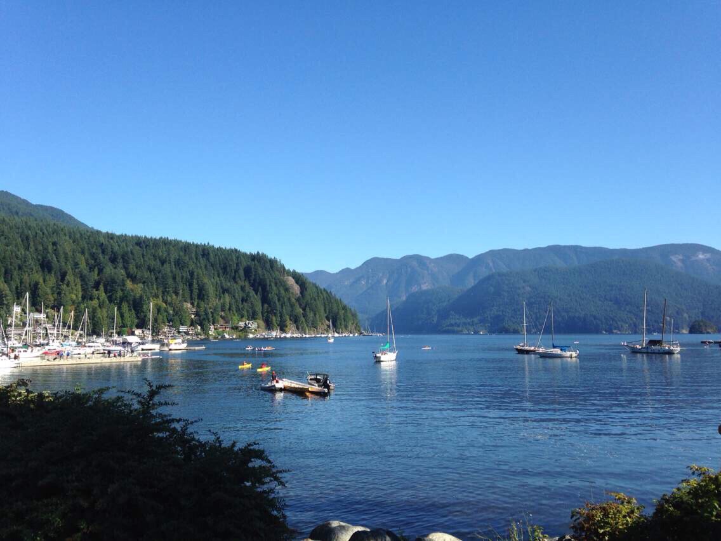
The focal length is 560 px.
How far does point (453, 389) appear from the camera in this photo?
2625 inches

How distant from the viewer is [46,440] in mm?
14336

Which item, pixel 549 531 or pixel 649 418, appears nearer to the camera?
pixel 549 531

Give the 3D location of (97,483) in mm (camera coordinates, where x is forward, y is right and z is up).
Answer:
(12227, -5784, -4682)

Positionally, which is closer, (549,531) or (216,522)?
(216,522)

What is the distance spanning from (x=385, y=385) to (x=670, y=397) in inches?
1309

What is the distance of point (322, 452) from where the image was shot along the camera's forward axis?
33.6 m

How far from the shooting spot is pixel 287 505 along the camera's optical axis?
2298cm

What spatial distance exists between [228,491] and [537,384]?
66.9 m

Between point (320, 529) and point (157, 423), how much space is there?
6.84 meters

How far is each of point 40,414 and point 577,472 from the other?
24.4m

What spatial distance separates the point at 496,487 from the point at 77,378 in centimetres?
6986

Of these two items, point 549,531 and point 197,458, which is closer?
point 197,458

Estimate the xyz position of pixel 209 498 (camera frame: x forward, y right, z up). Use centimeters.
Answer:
(1215, -331, -498)

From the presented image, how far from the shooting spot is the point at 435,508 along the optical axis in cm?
2298

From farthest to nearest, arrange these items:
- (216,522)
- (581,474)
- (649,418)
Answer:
(649,418), (581,474), (216,522)

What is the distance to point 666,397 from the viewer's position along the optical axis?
5791cm

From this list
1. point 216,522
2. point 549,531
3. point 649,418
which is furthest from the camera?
point 649,418

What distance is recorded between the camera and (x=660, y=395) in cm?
5956

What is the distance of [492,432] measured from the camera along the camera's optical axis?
39219mm

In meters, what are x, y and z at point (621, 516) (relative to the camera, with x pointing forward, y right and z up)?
(13.49, 6.34, -5.97)

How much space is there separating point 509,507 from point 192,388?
52737 millimetres

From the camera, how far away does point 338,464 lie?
30469mm
